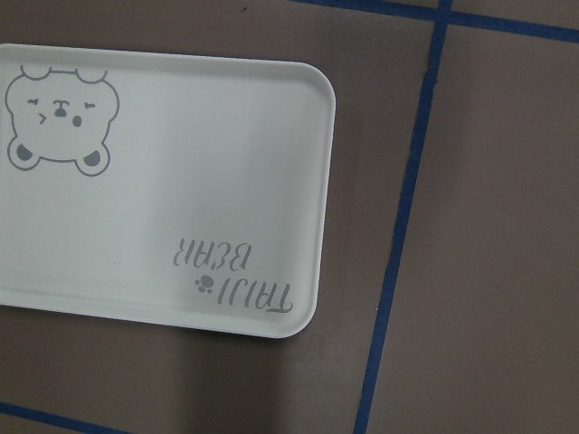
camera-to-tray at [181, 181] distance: 353 millimeters.
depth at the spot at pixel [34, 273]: 366 millimeters.
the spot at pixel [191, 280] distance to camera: 356 millimeters.
